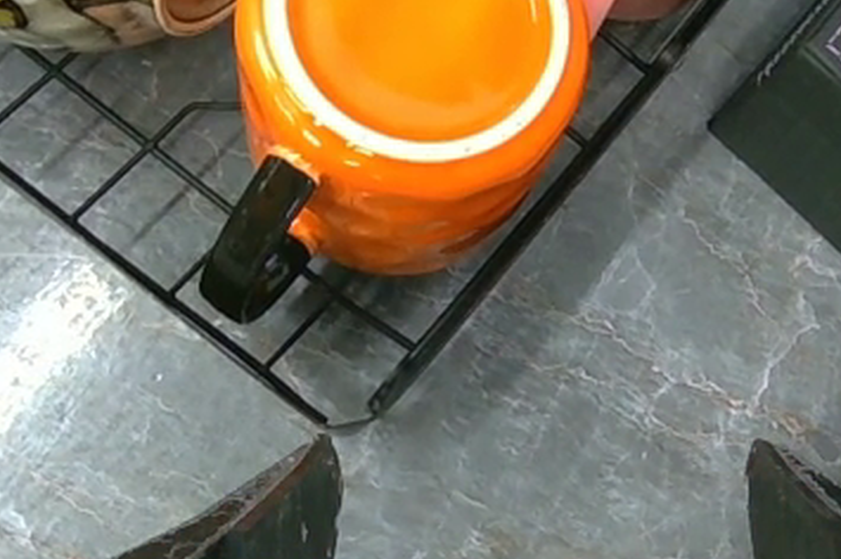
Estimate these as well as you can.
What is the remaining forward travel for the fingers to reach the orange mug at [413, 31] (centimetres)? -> about 11.3 centimetres
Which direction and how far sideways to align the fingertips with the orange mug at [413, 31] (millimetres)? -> left 30 millimetres
